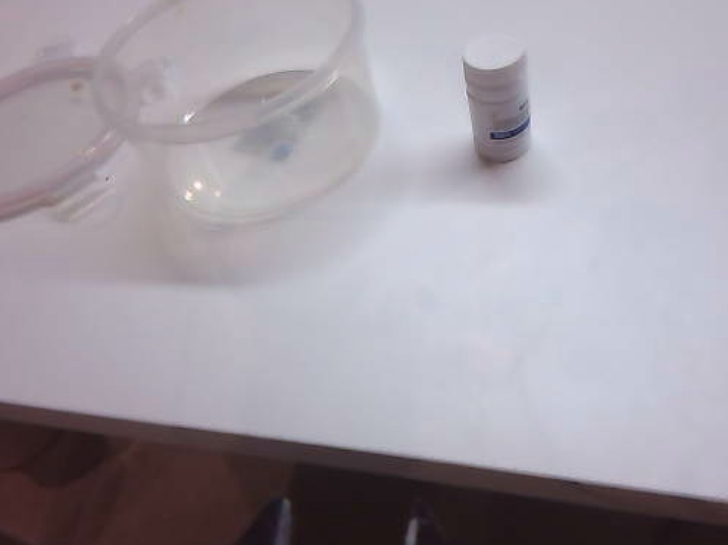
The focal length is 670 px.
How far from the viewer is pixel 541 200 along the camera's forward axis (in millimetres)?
343

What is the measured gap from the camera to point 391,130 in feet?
1.326

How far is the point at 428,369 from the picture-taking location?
30.1 centimetres

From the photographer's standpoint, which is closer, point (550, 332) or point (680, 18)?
point (550, 332)

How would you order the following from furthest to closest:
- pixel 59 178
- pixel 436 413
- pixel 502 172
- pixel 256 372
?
pixel 59 178
pixel 502 172
pixel 256 372
pixel 436 413

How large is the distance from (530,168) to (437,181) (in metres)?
0.051

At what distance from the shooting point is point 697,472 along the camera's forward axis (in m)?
0.247

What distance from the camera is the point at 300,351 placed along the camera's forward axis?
325mm

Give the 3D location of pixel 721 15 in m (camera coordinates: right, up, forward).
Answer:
(0.220, 0.159, 0.395)

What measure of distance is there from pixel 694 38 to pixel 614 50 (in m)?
0.047

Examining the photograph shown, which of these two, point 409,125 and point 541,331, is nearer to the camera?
point 541,331

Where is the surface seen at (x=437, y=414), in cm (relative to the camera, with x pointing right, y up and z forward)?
(3.2, -6.1, 28.8)

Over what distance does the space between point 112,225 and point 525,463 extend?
0.281 m

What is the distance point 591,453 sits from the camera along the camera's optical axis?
0.857ft

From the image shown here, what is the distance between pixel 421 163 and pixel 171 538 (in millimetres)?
793

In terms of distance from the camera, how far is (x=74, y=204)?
0.433 metres

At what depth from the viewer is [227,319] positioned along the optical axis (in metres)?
0.348

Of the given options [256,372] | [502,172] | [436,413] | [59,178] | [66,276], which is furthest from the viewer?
[59,178]

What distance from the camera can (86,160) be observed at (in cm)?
45.4

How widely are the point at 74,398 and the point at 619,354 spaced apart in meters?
0.259

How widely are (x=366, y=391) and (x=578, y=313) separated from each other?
102 mm

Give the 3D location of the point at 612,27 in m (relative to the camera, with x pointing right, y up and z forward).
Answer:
(0.158, 0.157, 0.412)
